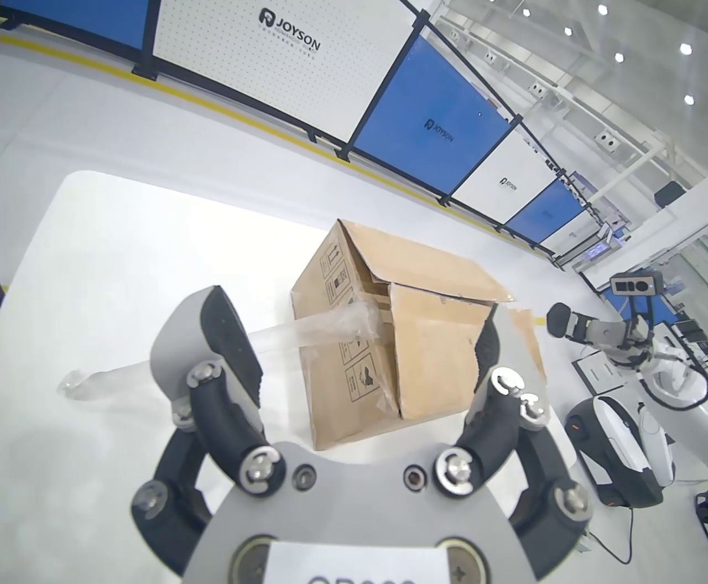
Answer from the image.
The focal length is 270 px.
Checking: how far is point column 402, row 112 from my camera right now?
approx. 214.3 cm

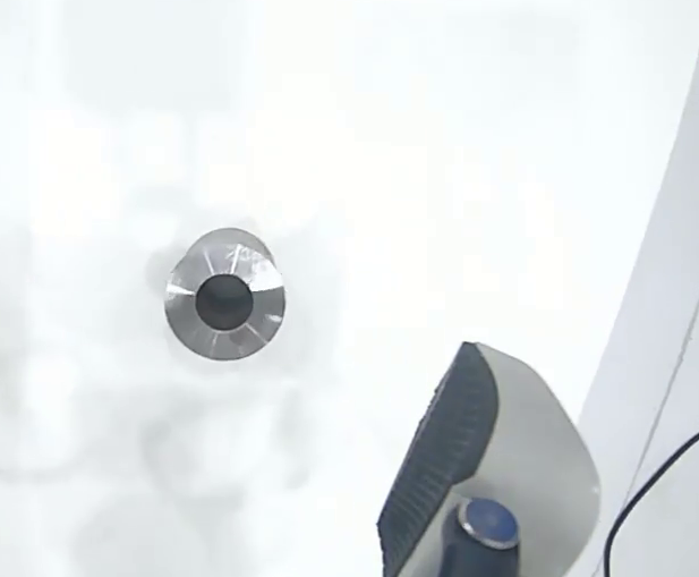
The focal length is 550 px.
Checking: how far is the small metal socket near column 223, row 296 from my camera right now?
approx. 16.9 cm

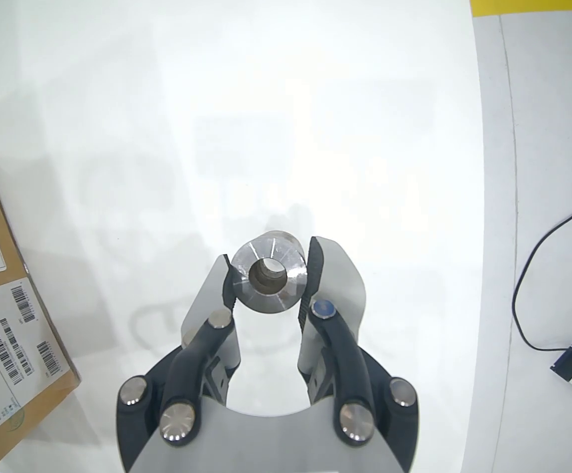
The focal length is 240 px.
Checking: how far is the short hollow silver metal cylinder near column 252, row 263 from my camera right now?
approx. 11.4 cm

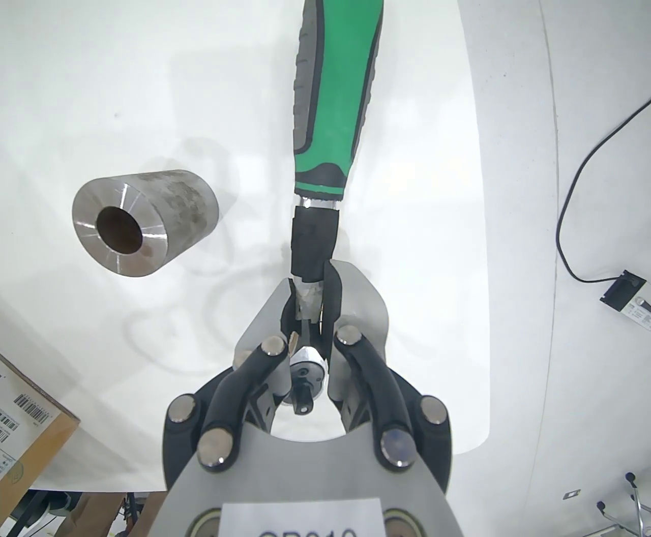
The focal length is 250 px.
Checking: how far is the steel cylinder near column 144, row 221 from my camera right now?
approx. 8.7 cm

